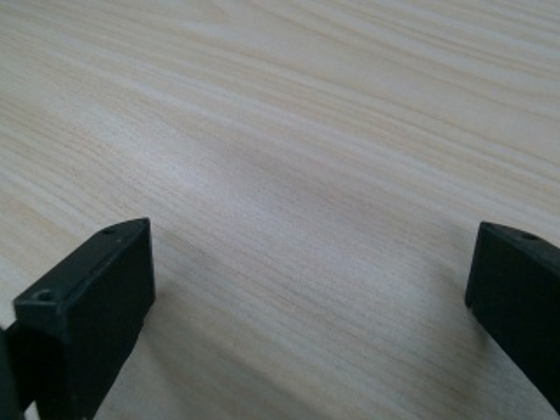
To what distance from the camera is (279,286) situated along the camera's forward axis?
4.20 inches

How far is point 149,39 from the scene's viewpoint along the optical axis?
0.151 m

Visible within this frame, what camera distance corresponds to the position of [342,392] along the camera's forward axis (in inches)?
3.71

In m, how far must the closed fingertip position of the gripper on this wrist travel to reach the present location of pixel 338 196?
0.017

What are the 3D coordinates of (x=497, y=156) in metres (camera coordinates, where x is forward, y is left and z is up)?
(0.127, -0.072, 0.018)

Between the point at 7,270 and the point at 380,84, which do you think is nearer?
the point at 7,270

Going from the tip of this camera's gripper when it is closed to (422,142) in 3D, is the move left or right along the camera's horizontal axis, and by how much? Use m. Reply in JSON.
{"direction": "right", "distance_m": 0.042}

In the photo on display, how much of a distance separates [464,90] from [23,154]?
0.514 ft

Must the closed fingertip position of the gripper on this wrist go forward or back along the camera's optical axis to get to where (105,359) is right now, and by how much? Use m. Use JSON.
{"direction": "back", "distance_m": 0.047}

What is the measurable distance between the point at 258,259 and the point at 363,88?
0.251ft

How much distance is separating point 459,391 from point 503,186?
6.5cm

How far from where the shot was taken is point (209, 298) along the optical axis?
105 millimetres

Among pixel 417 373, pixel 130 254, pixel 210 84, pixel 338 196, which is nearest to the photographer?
pixel 130 254

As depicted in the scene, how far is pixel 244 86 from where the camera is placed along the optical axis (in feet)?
0.461

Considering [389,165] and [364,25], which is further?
[364,25]

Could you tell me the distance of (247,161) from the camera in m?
0.125

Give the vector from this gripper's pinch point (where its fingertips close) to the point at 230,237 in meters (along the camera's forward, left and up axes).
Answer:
(0.001, 0.021, -0.002)

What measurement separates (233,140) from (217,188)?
1.9cm

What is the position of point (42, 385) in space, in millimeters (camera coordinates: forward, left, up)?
(56, 36, -27)

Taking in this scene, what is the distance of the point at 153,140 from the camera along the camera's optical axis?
0.422ft

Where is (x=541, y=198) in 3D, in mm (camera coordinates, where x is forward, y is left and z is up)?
(120, -82, 4)

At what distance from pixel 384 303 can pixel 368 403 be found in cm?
2.6

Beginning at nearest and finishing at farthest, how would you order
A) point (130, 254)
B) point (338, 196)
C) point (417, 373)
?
point (130, 254) → point (417, 373) → point (338, 196)

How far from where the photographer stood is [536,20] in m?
0.159

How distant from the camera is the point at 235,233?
0.373 feet

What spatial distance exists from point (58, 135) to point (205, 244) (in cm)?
6.7

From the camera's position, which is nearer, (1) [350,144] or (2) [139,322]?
(2) [139,322]
